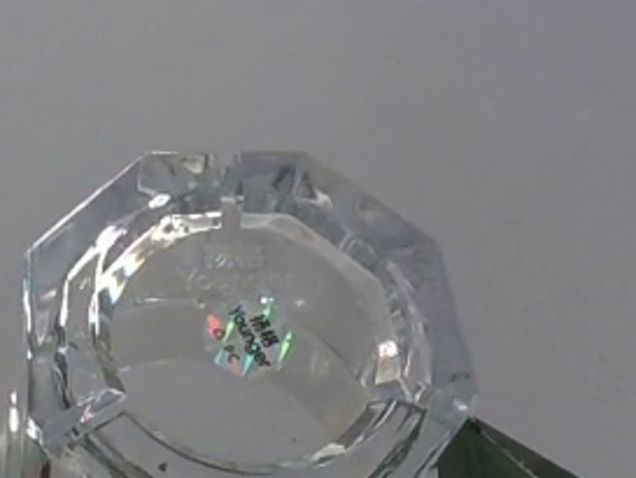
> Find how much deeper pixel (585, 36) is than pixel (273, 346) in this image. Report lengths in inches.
Pixel (585, 36) is 16.2 inches farther back.
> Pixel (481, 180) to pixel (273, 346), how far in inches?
Best guess: 18.1 inches.
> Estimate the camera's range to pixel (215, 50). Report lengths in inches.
I'd say 22.7 inches.
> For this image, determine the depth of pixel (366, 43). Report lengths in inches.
Somewhere near 22.1 inches.
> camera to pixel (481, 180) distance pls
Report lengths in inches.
It's roughly 22.7 inches from the lens.
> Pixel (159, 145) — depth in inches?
23.6 inches or so.
